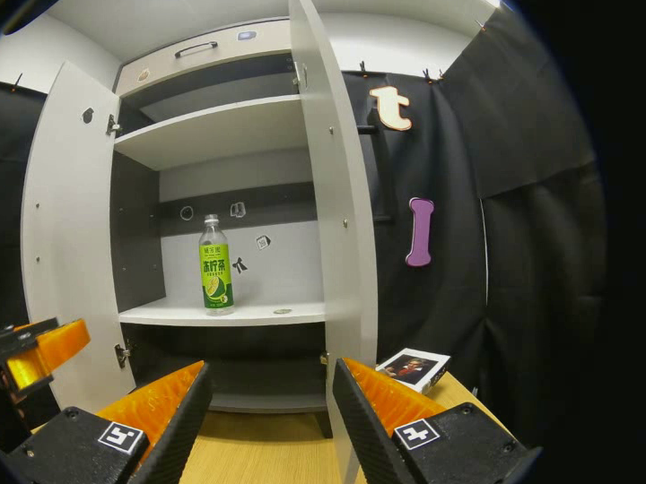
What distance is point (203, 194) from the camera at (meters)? 0.698 meters
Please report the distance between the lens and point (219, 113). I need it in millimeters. 445 millimeters
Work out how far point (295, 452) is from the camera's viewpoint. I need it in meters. 0.350 meters
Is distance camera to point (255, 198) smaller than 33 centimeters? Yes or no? No
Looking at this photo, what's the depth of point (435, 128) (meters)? 1.012 meters
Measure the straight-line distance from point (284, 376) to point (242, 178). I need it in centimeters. 58.4 centimeters
